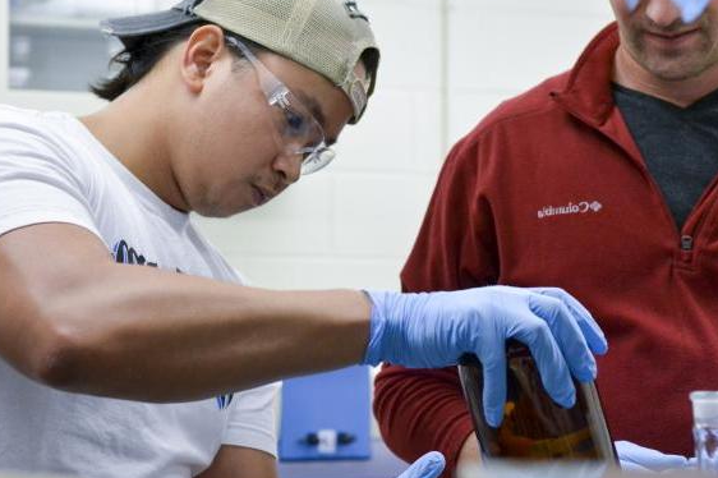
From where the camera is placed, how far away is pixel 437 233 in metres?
1.80

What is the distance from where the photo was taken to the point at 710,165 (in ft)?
5.61

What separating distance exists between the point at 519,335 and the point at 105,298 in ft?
1.39

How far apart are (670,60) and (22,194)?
1009mm

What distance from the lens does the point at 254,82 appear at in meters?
1.47

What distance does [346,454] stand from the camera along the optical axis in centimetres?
290

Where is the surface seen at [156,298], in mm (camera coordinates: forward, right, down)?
(1001, -183, 54)

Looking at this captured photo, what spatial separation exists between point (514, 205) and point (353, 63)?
41cm

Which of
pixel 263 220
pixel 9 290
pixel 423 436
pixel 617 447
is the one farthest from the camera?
pixel 263 220

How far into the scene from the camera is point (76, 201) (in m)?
1.15

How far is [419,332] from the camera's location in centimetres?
114

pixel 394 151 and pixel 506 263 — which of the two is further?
pixel 394 151

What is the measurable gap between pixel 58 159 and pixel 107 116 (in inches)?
11.6

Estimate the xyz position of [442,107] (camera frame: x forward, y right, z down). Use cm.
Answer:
(362, 27, -43)

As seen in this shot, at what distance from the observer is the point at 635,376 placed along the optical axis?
64.2 inches

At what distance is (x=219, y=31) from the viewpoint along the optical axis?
1485mm

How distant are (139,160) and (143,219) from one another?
9 cm

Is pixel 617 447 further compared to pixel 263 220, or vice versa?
pixel 263 220

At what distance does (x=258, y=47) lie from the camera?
1.48 meters

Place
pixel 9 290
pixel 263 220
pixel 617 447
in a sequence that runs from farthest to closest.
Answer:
1. pixel 263 220
2. pixel 617 447
3. pixel 9 290

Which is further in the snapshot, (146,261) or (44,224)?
(146,261)

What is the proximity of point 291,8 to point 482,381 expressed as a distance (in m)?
0.60

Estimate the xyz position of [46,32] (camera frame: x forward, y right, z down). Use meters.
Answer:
(3.12, -0.89, -0.59)
